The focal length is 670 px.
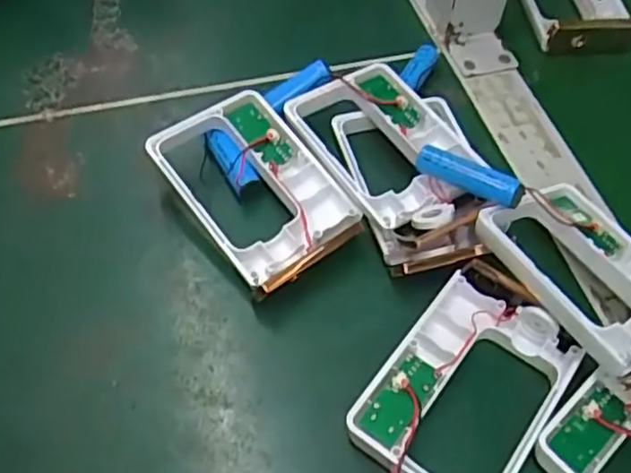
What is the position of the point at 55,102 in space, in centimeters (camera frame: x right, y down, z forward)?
(-14.7, -7.6, 39.0)

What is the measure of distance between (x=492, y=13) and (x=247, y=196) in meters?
0.21

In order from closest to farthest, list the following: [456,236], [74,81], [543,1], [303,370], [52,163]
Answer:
[303,370]
[456,236]
[52,163]
[74,81]
[543,1]

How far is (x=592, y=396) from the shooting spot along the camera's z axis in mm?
279

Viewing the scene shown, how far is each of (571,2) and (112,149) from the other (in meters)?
0.36

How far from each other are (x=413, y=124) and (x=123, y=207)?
158 millimetres

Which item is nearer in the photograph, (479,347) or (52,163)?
(479,347)

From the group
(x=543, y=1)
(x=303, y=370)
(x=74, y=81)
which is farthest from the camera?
(x=543, y=1)

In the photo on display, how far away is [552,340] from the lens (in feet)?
0.97

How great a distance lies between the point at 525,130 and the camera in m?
0.39

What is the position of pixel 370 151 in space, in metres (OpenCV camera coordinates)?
(0.032, -0.050, 0.392)

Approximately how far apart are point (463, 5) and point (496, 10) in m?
0.03

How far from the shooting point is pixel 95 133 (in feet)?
1.23

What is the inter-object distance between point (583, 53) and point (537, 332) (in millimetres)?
234

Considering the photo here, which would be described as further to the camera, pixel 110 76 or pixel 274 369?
pixel 110 76

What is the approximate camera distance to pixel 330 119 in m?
0.37

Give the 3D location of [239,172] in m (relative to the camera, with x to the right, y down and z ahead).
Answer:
(-0.038, -0.032, 0.339)

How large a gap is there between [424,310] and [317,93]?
0.446 feet

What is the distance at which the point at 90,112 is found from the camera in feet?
1.26

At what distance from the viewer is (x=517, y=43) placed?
437mm

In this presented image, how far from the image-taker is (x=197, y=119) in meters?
0.35

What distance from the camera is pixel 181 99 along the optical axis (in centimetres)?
39.3

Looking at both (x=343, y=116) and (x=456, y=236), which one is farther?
(x=343, y=116)
